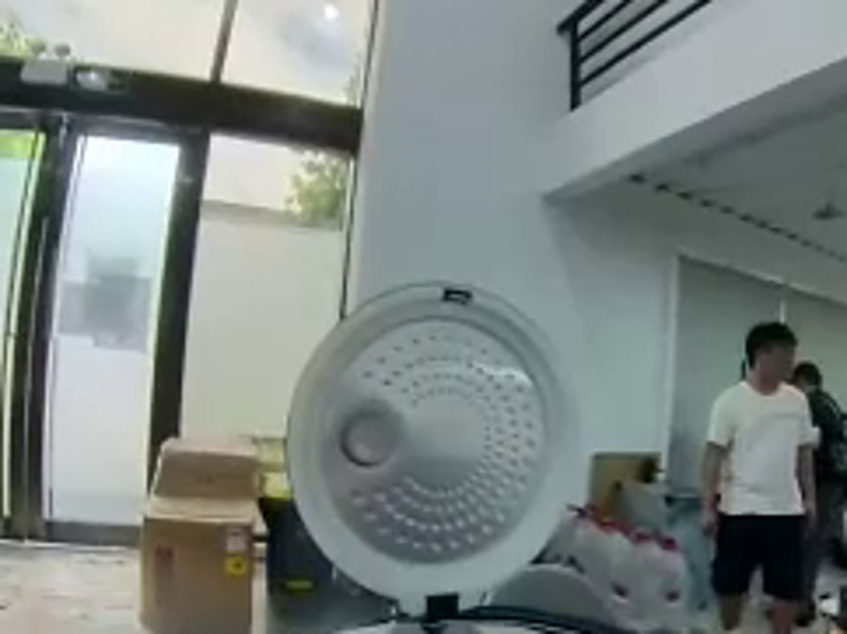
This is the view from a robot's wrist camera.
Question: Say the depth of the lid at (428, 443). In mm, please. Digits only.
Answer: 470

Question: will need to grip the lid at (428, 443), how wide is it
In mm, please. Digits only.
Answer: 273

